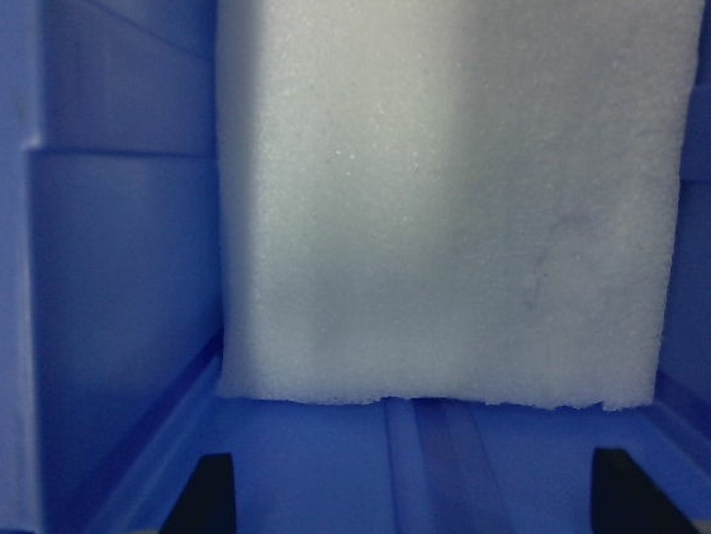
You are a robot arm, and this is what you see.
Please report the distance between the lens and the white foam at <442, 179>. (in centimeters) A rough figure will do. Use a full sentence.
From the viewpoint of this photo, the white foam at <442, 179> is 21 centimeters away.
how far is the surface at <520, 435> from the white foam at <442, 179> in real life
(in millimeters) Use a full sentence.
The real-world distance between the white foam at <442, 179> and the surface at <520, 435> is approximately 95 millimeters.
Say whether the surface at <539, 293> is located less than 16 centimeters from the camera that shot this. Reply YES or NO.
NO
